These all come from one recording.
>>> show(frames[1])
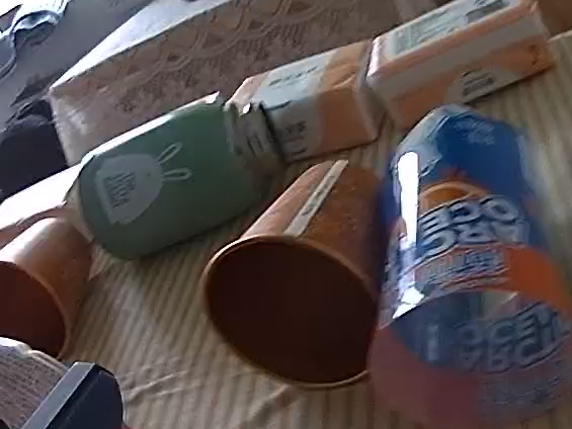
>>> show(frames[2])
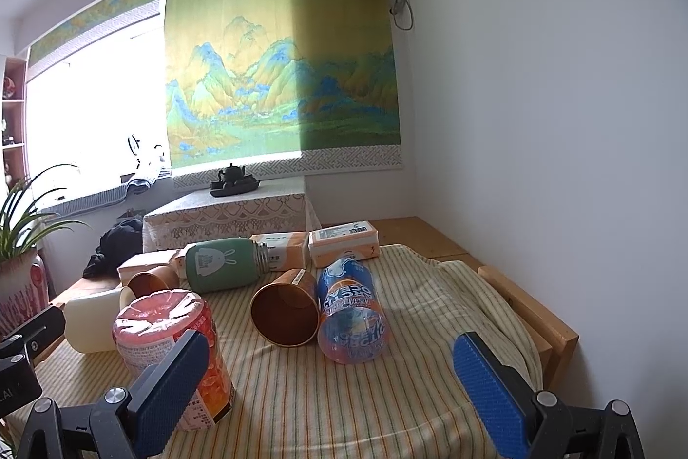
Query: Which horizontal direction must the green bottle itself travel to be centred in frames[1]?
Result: right
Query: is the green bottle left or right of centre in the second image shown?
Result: left
